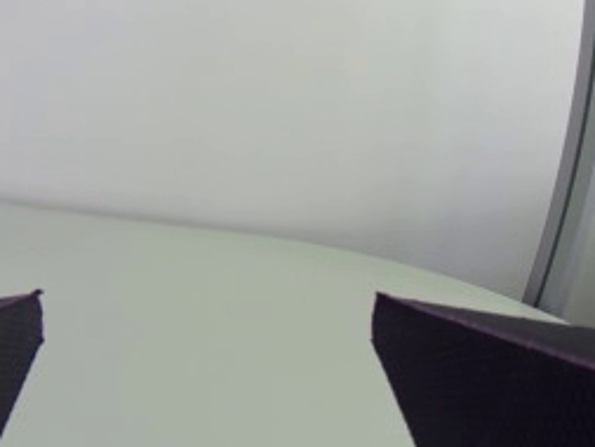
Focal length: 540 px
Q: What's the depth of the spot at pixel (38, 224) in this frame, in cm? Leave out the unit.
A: 67
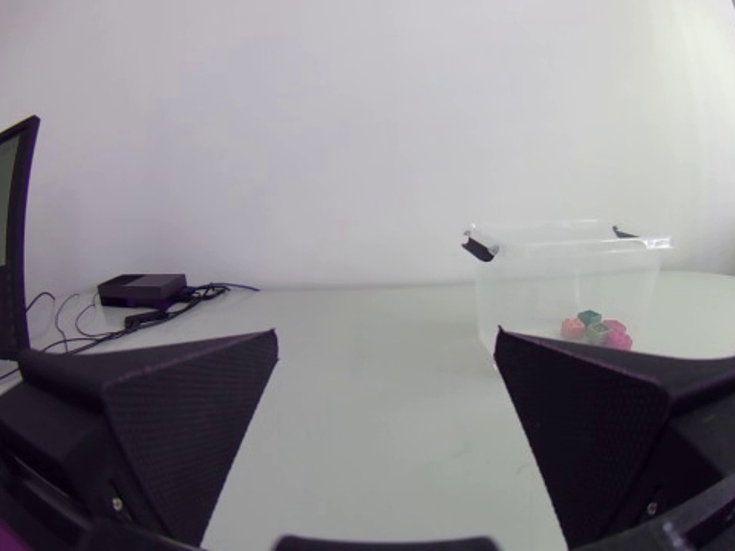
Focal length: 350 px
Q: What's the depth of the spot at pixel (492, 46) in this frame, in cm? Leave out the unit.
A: 65
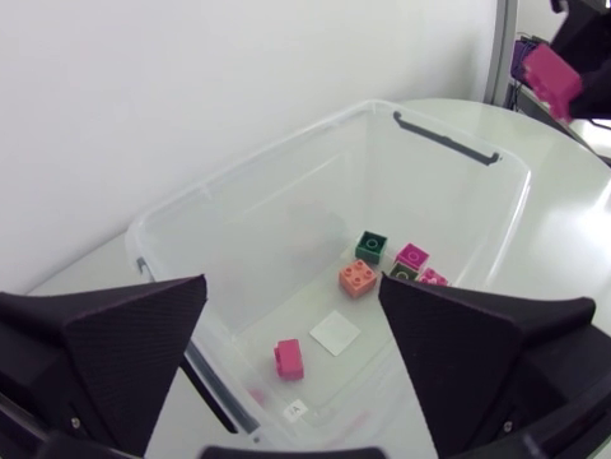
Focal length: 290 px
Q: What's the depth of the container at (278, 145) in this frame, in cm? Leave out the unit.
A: 23
